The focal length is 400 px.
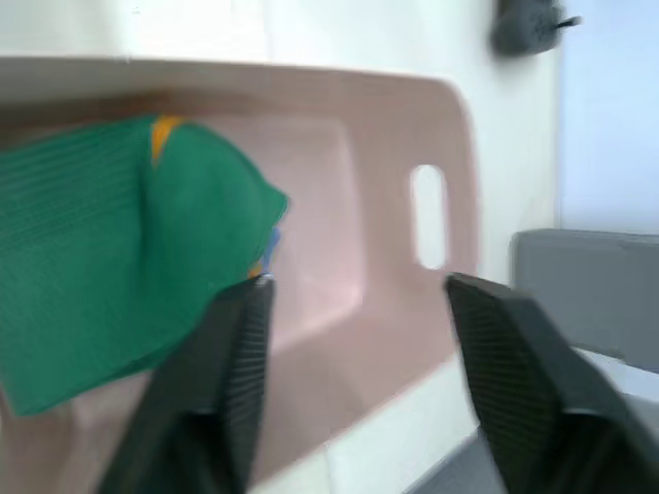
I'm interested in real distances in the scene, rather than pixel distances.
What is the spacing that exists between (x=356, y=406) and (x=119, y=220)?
5.76 inches

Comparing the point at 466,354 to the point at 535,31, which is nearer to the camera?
the point at 466,354

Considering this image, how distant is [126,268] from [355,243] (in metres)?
0.182

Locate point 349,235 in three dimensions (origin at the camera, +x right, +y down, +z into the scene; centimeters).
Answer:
(1.6, -0.8, 30.2)

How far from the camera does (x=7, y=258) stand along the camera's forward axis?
5.31 inches

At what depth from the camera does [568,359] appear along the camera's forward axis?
2.48 inches

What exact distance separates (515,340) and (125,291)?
14.3cm

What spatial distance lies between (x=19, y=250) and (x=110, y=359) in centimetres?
5.2

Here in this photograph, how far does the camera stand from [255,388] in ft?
0.241

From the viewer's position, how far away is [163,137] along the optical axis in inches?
5.97

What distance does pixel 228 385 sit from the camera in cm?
6.0

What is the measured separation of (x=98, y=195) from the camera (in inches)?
5.85

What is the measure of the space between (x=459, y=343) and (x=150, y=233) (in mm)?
122

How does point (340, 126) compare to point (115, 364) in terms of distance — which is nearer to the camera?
point (115, 364)

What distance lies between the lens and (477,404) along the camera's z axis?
0.267 ft

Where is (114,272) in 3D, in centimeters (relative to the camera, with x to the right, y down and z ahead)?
(-8.3, 1.0, 15.5)

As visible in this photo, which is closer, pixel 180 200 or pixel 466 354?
pixel 466 354

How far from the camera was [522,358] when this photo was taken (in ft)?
0.216

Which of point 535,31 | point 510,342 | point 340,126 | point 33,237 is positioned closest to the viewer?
point 510,342

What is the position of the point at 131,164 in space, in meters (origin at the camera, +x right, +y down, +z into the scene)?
(-0.075, -0.031, 0.151)

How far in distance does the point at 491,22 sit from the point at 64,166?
0.412 metres

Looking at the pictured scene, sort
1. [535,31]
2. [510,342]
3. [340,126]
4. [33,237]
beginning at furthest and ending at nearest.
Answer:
[535,31] → [340,126] → [33,237] → [510,342]

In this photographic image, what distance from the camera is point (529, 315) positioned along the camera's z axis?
7.1 centimetres
